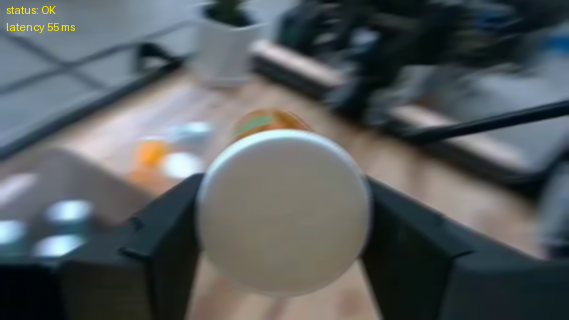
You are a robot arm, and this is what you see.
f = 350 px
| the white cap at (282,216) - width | 4.4 cm |
